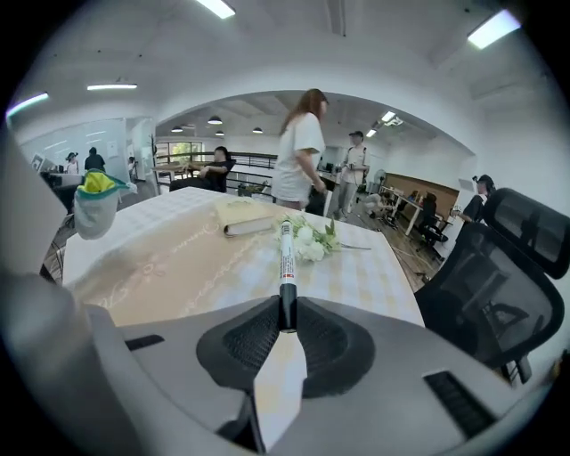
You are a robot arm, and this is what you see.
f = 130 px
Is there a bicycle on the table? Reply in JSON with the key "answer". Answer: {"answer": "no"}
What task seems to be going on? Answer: Picking up or placing a marker
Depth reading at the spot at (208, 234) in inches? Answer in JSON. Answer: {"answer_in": 13.9}
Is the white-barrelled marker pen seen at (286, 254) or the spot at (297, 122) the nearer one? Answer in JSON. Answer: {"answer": "white-barrelled marker pen seen at (286, 254)"}
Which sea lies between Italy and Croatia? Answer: The Adriatic Sea lies between Italy and Croatia.
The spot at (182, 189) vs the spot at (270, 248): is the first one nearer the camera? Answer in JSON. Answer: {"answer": false}
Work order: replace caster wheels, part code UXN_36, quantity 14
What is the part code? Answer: The part code is UXN_36.
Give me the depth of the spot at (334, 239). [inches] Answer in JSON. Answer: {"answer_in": 13.2}
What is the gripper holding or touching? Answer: A marker pen
